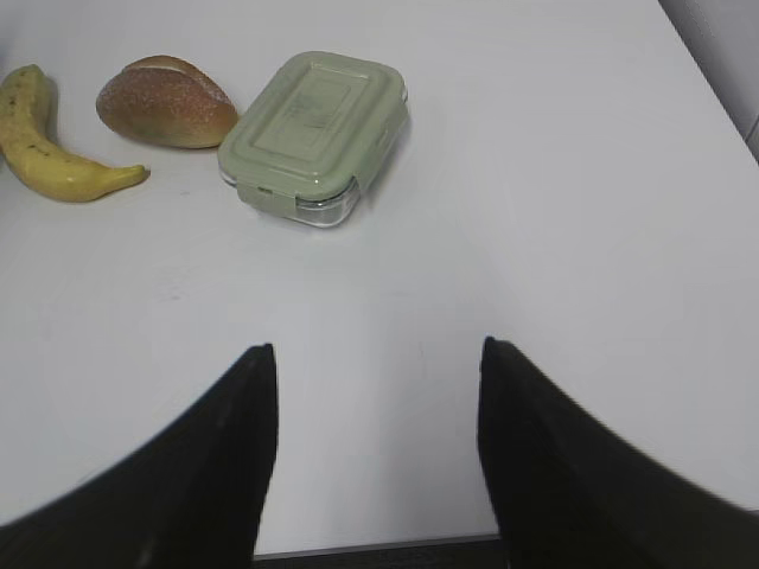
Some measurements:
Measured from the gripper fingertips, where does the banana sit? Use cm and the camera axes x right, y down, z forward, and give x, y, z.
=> (-24.0, -9.0, 32.3)
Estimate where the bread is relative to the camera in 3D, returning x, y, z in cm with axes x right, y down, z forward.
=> (-16.9, -12.4, 44.8)
